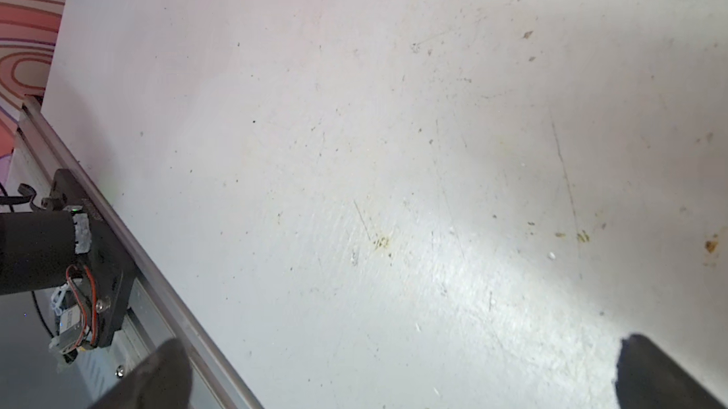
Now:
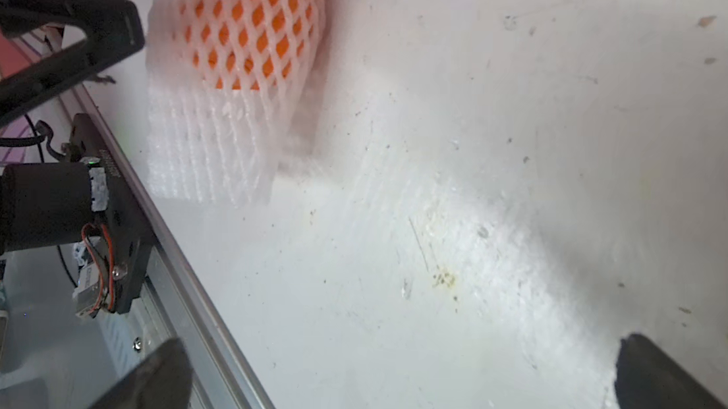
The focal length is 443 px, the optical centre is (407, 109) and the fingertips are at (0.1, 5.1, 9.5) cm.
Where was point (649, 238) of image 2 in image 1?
[508, 180]
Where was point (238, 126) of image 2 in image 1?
[213, 158]
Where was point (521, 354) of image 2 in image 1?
[436, 284]
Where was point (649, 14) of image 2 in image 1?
[497, 33]
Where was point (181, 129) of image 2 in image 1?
[160, 168]
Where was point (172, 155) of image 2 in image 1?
[152, 192]
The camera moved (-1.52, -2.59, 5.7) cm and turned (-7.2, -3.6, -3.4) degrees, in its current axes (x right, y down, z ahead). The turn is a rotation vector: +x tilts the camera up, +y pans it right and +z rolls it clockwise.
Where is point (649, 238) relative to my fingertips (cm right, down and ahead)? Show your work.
Match in image 1: (508, 180)
Lens distortion: small
Corrected for the turn = (508, 180) rotated by (7.2, 3.6, 3.4) degrees = (533, 131)
Disparity in x = 533 - 649 = -116 px
Pixels from centre = 533 - 407 = 126 px
Depth = (focal length * move right - pixels from centre * move ahead) / disparity = (443 * (-1.52) - 126 * 5.7) / (-116) = (-673.36 - 718.2) / (-116) = -1391.56 / (-116) = 12.0 cm
Right of the camera ≈ 6.6 cm
Down from the camera ≈ 3.3 cm
Offset = (right, down, depth) - fingertips = (6.6, 3.3, 12.0) - (0.1, 5.1, 9.5) = (6.5, -1.8, 2.5) cm
Between the fingers? no
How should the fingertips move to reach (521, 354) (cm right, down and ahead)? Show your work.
Match in image 1: (436, 284)
Lens distortion: small
Corrected for the turn = (436, 284) rotated by (7.2, 3.6, 3.4) degrees = (454, 225)
Disparity in y = 225 - 354 = -129 px
Pixels from centre = 225 - 109 = 116 px
Depth = (focal length * move down - pixels from centre * move ahead) / disparity = (443 * (-2.59) - 116 * 5.7) / (-129) = (-1147.37 - 661.2) / (-129) = -1808.57 / (-129) = 14.0 cm
Right of the camera ≈ 3.6 cm
Down from the camera ≈ 7.2 cm
Offset = (right, down, depth) - fingertips = (3.6, 7.2, 14.0) - (0.1, 5.1, 9.5) = (3.5, 2.1, 4.5) cm
Between the fingers? no
